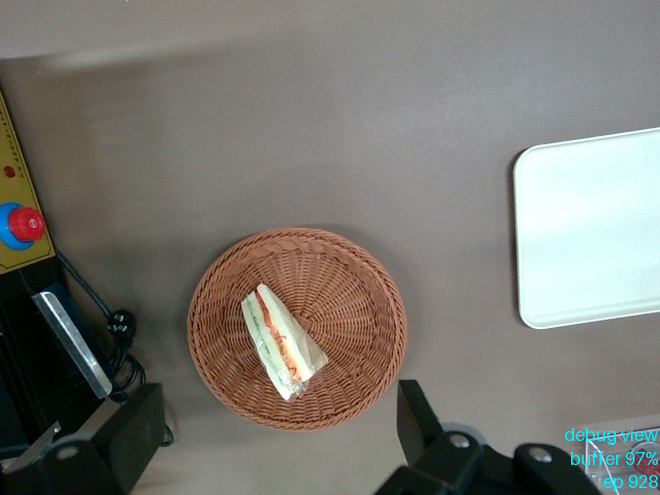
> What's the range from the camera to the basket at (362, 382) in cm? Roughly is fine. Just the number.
58
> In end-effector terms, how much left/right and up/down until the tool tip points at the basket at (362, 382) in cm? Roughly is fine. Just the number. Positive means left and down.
[-6, 20]
